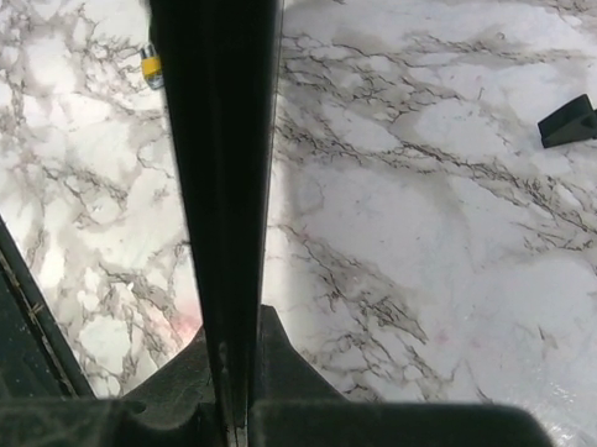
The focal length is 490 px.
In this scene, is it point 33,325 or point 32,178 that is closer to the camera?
point 33,325

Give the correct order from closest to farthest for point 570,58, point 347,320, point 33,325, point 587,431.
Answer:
point 587,431 → point 347,320 → point 570,58 → point 33,325

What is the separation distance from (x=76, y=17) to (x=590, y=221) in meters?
0.577

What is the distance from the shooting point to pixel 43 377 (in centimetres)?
38.1

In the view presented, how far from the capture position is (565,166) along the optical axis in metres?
0.322

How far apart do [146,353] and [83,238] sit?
13.6 cm

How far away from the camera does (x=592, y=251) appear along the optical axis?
295 mm

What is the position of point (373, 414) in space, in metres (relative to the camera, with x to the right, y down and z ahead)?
(0.005, 0.013, 0.033)

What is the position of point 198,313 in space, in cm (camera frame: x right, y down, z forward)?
(-7.6, 6.8, 36.0)

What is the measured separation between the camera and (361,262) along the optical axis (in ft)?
1.106

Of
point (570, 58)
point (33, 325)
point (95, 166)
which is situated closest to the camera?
point (570, 58)

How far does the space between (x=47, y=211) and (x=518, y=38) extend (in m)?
0.432

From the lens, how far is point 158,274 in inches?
15.19

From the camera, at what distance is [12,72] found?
577 millimetres

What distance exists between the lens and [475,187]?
33.5cm

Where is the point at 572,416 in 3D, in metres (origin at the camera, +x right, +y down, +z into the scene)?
(0.147, 0.104, 0.262)

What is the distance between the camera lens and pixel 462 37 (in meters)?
0.388

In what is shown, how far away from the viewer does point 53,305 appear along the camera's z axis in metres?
0.407

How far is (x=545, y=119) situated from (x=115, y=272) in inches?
13.31

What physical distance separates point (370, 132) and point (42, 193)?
326 millimetres

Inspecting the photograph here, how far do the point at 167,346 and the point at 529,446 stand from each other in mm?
352

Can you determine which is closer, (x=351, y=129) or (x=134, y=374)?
(x=134, y=374)

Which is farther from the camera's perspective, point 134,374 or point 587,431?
point 134,374
